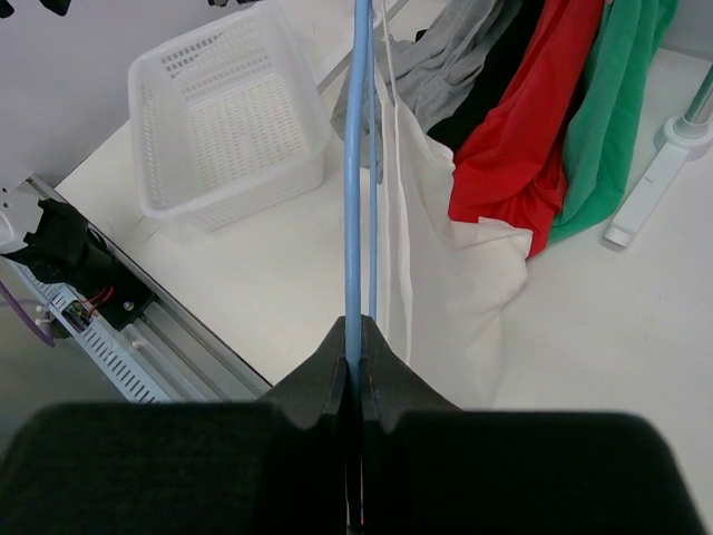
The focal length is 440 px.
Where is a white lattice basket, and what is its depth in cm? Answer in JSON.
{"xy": [223, 112], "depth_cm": 73.8}
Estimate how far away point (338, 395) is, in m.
0.08
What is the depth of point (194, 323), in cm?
57.7
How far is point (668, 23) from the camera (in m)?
0.57
